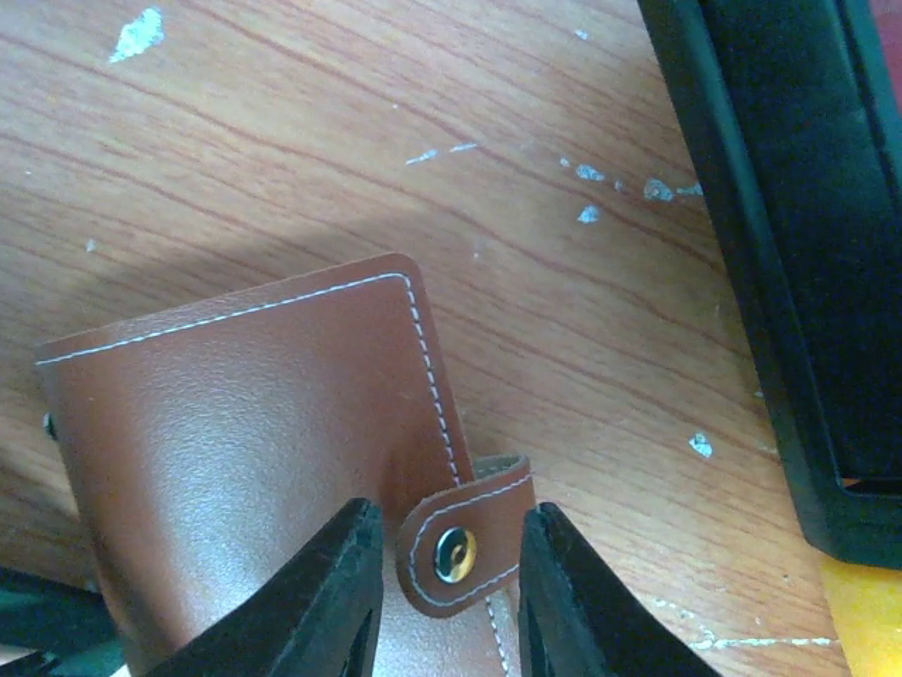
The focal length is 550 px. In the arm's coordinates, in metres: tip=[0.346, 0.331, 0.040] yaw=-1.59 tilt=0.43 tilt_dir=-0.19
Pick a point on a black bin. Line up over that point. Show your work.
Black bin: at (789, 212)
Where the gripper would land: (455, 502)
Offset right in the picture ≈ 0.054 m
Offset up in the picture ≈ 0.053 m
Picture right, in the arm's axes = (cos(yaw), sin(yaw)) = (cos(-1.59), sin(-1.59)) = (-0.019, -1.000)
Picture up, in the arm's axes = (-sin(yaw), cos(yaw)) = (1.000, -0.019)
Move = offset right × picture right + offset up × picture up = 0.054 × (-0.019, -1.000) + 0.053 × (1.000, -0.019) = (0.052, -0.055) m
Goal = tip + move = (0.346, 0.331) + (0.052, -0.055) = (0.398, 0.276) m
Distance to move = √(0.052² + (-0.055)²) = 0.076 m
Lined up to begin with (within 0.02 m)? 0.076 ≥ 0.02, so no
